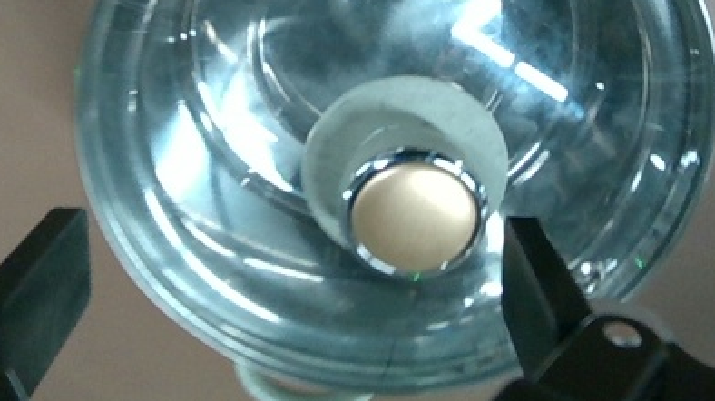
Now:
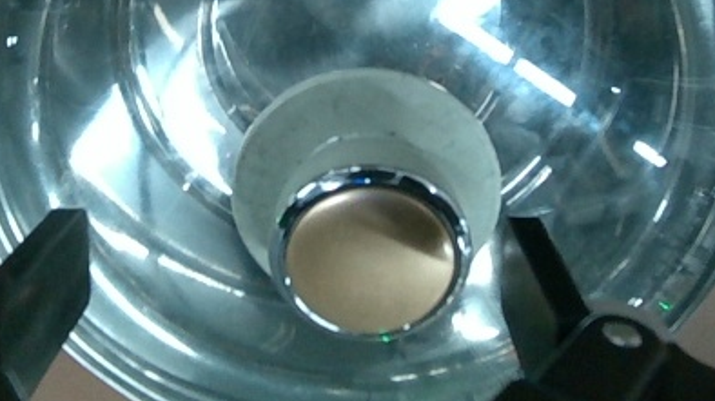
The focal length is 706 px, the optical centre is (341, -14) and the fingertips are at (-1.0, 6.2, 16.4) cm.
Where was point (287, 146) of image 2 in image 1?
[346, 135]
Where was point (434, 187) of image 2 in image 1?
[459, 162]
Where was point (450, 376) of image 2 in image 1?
[461, 325]
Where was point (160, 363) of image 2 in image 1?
[234, 319]
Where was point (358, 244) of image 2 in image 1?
[404, 206]
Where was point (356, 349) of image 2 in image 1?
[386, 305]
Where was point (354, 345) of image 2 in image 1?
[385, 302]
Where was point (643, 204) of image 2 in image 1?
[622, 177]
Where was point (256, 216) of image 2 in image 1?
[323, 191]
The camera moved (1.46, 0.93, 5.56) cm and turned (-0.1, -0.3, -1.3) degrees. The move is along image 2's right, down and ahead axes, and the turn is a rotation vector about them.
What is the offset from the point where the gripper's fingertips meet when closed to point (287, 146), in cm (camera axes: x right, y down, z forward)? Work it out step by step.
Same point in image 1: (346, 135)
Lens distortion: small
Corrected for the turn = (346, 135) rotated by (0.1, 0.3, 1.3) degrees = (346, 134)
Disparity in x = 346 - 287 = 59 px
Pixels from centre = 346 - 341 = 5 px
Depth = (focal length × move right - pixels from centre × move ahead) / disparity = (706 × 1.46 - 5 × 5.56) / 59 = (1030.76 - 27.8) / 59 = 1002.96 / 59 = 17.0 cm
Right of the camera = (x - centre x) × depth / focal length = (287 - 341) × 17.0 / 706 = -1.3 cm
Down from the camera = (y - centre y) × depth / focal length = (146 - (-14)) × 17.0 / 706 = 3.9 cm
Offset = (right, down, depth) - fingertips = (-1.3, 3.9, 17.0) - (-1.0, 6.2, 16.4) = (-0.3, -2.3, 0.6) cm
Would the fingertips close on that exact spot? no
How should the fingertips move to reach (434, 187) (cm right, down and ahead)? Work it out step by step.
Same point in image 1: (459, 162)
Lens distortion: small
Corrected for the turn = (459, 162) rotated by (0.1, 0.3, 1.3) degrees = (459, 164)
Disparity in x = 459 - 434 = 25 px
Pixels from centre = 459 - 341 = 118 px
Depth = (focal length × move right - pixels from centre × move ahead) / disparity = (706 × 1.46 - 118 × 5.56) / 25 = (1030.76 - 656.08) / 25 = 374.68 / 25 = 15.0 cm
Right of the camera = (x - centre x) × depth / focal length = (434 - 341) × 15.0 / 706 = 2.0 cm
Down from the camera = (y - centre y) × depth / focal length = (187 - (-14)) × 15.0 / 706 = 4.3 cm
Offset = (right, down, depth) - fingertips = (2.0, 4.3, 15.0) - (-1.0, 6.2, 16.4) = (3.0, -1.9, -1.4) cm
Would the fingertips close on that exact spot? no
